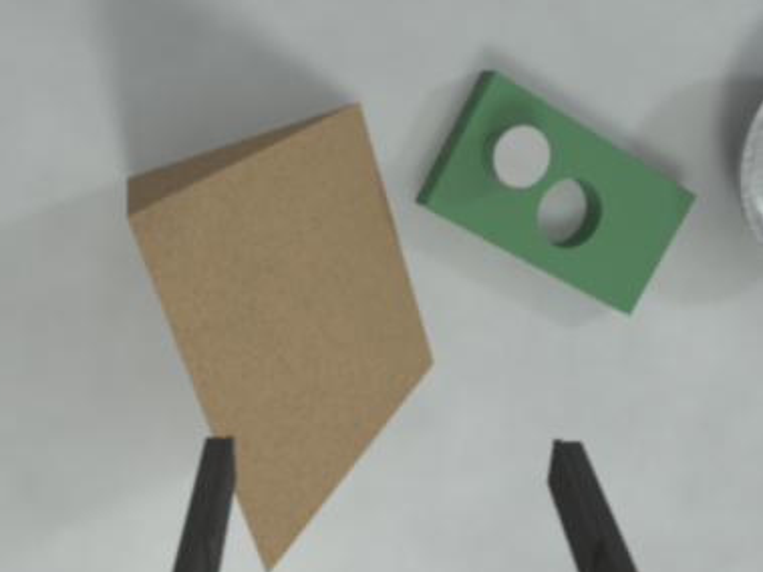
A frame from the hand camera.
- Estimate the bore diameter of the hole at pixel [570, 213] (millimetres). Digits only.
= 23
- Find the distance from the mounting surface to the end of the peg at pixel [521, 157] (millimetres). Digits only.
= 10
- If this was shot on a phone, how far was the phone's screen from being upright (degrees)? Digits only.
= 69
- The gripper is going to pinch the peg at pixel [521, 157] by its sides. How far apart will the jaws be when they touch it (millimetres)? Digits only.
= 18
